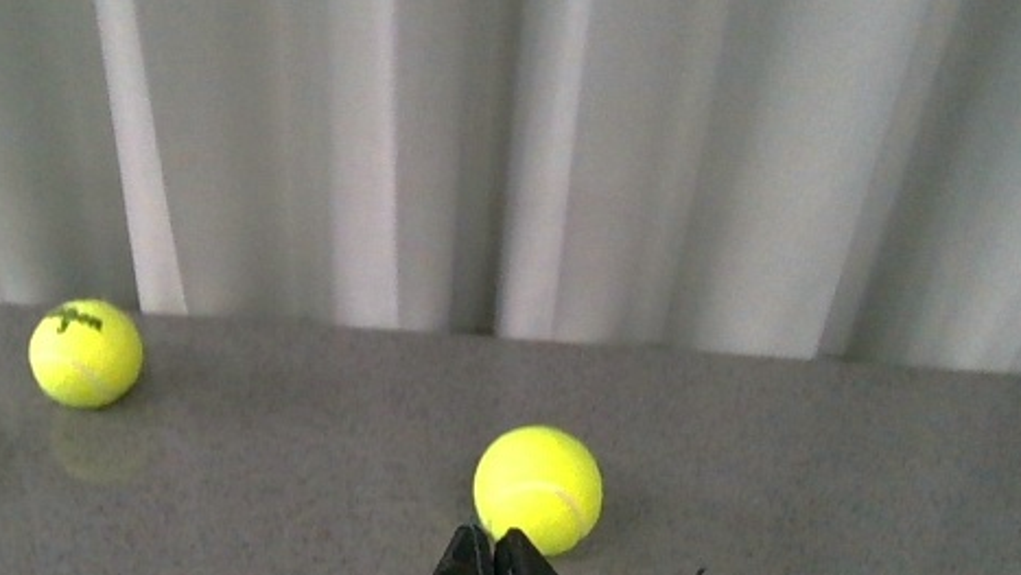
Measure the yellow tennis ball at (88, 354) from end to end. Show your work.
Actual size ~ 6.9 cm
Edges: (29, 354), (143, 354)
Apparent size = 143 - 29 = 114 px
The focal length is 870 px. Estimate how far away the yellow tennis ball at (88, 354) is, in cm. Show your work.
Distance = focal length * actual size / apparent size = 870 * 6.9 / 114 = 52.7 cm
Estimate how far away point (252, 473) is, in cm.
52.5
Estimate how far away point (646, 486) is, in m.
0.522
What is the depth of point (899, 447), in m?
0.560
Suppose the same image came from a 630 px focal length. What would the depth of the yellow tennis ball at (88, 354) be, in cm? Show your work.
Distance = focal length * actual size / apparent size = 630 * 6.9 / 114 = 38.1 cm
